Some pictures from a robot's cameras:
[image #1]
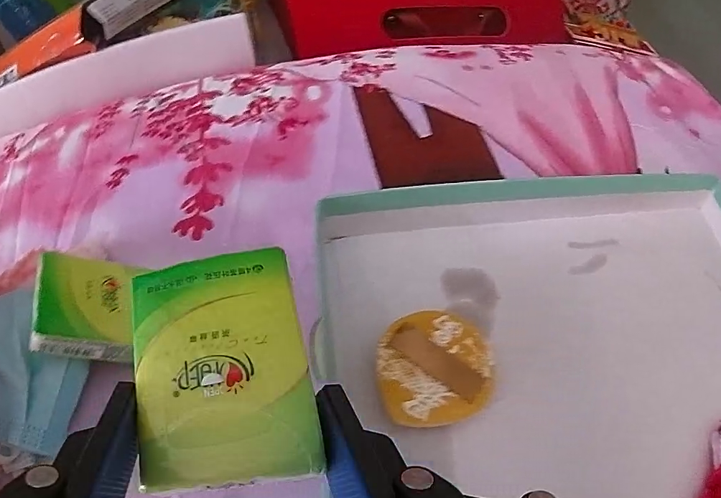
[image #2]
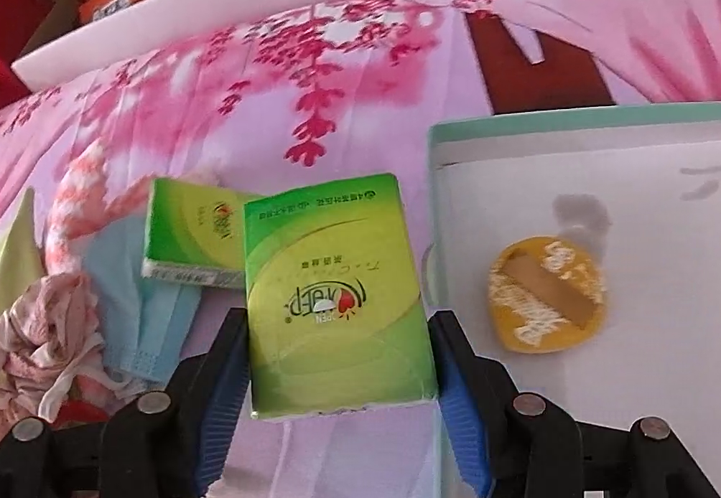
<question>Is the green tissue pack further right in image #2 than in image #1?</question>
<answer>yes</answer>
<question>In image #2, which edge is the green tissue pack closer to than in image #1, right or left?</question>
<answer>right</answer>
